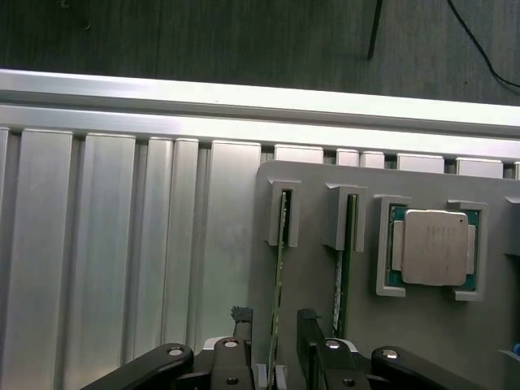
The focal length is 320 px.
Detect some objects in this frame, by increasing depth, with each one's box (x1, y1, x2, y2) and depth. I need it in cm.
green RAM module: [267, 191, 291, 390], 18.2 cm
gray plastic holder tray: [249, 161, 520, 388], 19.4 cm

